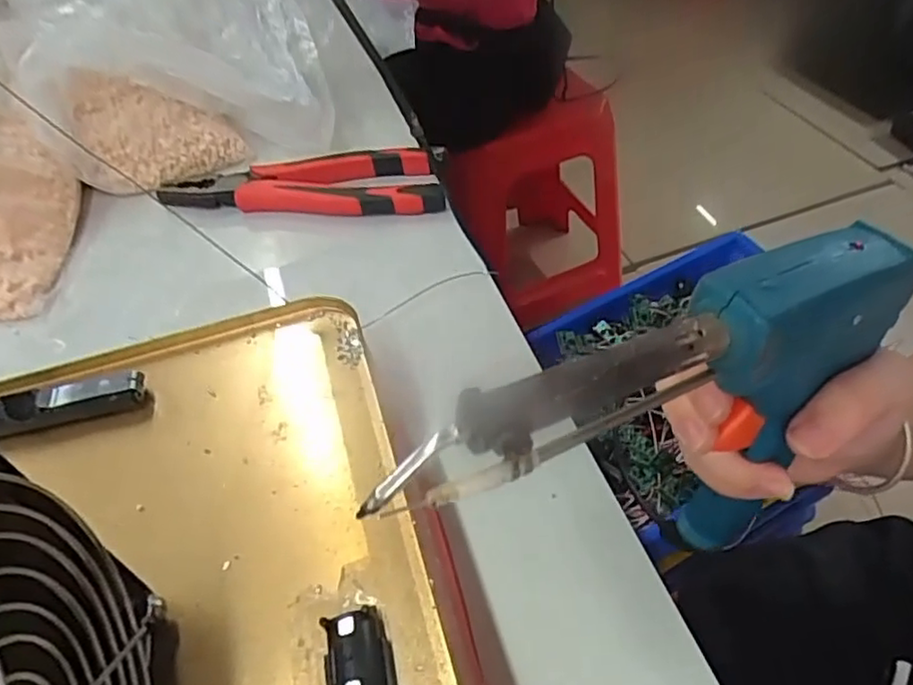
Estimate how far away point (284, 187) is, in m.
0.441
